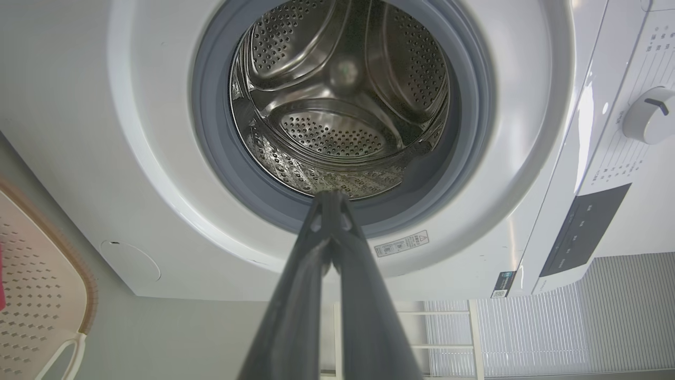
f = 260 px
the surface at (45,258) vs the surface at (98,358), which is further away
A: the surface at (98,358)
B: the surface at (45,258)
A
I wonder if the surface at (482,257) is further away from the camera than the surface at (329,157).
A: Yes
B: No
B
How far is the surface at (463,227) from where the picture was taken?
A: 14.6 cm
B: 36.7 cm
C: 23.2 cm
B
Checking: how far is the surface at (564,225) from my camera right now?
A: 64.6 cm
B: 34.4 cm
B
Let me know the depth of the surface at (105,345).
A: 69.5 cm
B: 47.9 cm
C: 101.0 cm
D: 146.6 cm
B
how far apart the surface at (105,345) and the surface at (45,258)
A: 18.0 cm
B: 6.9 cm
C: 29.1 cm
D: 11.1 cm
C
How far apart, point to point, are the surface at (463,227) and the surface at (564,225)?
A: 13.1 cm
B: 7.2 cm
A
